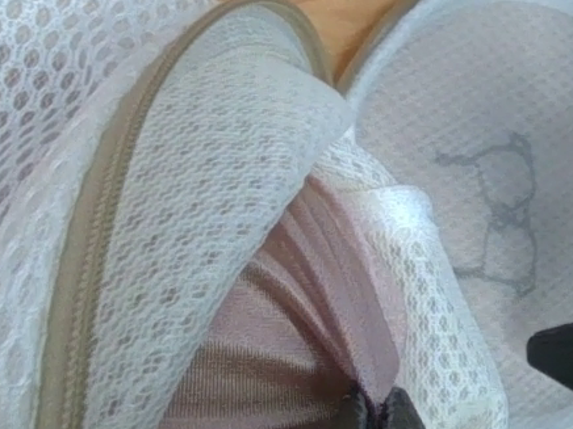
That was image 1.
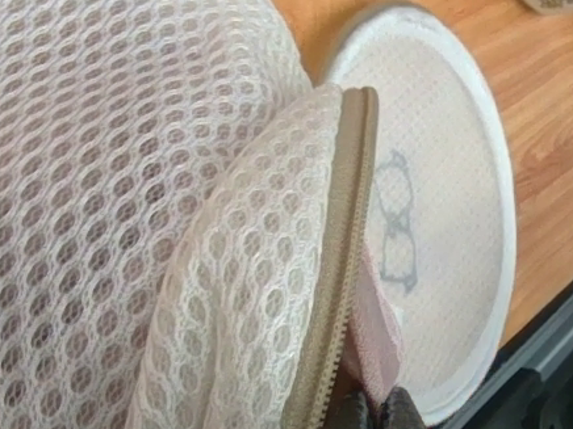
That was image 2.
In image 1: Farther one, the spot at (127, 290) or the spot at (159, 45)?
spot at (159, 45)
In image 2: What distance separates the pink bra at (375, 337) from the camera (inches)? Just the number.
5.7
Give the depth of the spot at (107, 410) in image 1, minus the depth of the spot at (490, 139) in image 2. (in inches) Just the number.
-9.4
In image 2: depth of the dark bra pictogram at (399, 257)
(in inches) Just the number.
12.8
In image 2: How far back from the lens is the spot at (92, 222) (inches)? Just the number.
5.2
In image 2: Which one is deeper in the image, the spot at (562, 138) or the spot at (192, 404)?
spot at (562, 138)
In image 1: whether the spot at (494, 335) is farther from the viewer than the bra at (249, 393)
yes
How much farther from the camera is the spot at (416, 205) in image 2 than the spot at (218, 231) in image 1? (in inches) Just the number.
7.9
